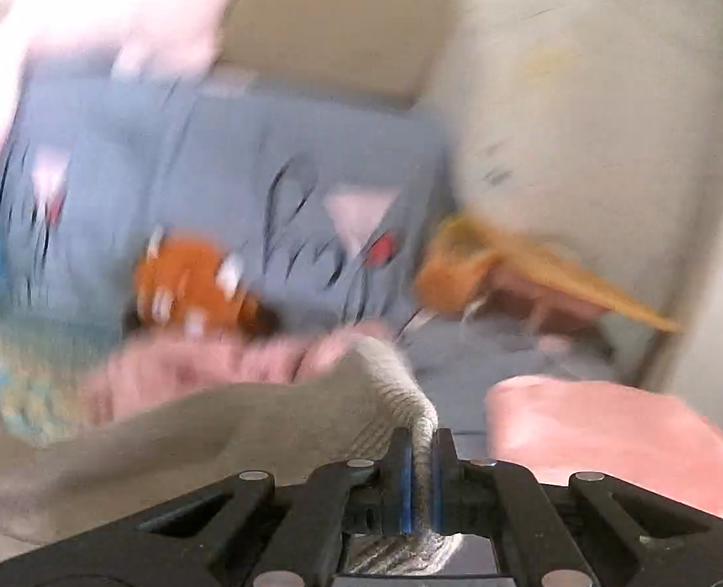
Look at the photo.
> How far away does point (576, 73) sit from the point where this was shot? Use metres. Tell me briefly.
The range from the camera to point (576, 73) is 0.818 metres.
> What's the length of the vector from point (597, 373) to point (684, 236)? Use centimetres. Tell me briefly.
A straight line from point (597, 373) to point (684, 236) would be 52.0 centimetres long.
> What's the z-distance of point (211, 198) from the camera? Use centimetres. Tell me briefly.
Along the camera's viewing axis, point (211, 198) is 77.7 centimetres out.
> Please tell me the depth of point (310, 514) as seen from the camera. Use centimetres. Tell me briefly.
The estimated depth of point (310, 514) from the camera is 7.1 centimetres.
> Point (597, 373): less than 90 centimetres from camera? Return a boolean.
true
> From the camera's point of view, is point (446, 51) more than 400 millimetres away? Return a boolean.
true
